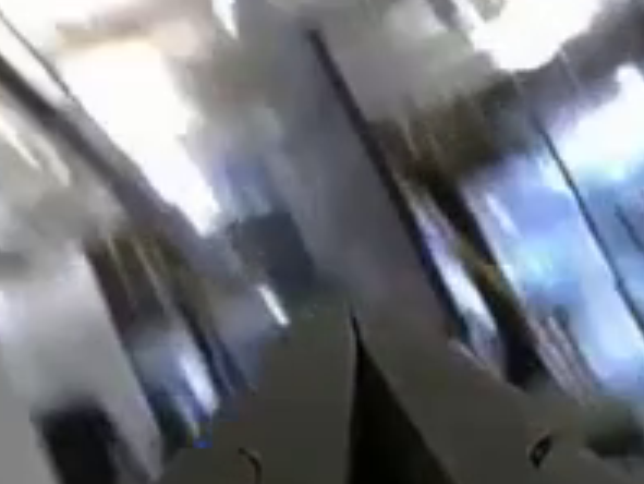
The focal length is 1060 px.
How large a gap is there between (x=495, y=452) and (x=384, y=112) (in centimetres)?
416.3

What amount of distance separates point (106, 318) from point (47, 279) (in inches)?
11.81

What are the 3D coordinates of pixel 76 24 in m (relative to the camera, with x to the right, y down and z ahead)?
(-0.766, -0.678, 3.219)

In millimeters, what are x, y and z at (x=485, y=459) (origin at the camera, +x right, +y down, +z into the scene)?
(11, 14, 73)

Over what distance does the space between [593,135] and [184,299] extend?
5.571ft

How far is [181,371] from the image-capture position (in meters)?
4.130

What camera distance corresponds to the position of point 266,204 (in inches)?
162.70

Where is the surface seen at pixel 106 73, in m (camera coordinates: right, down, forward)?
(-0.735, -0.573, 3.529)

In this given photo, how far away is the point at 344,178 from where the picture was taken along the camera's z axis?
401.8 centimetres

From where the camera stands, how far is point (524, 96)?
13.604ft

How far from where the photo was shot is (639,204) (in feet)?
13.180

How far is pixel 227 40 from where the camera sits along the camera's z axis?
368.4 centimetres

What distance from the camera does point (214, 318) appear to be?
4.150 metres

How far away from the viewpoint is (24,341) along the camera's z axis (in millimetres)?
4210

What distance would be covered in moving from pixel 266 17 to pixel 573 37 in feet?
4.204

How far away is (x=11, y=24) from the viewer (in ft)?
10.099

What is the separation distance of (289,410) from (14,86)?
11.063 feet

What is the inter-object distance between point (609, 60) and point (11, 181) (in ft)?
7.595
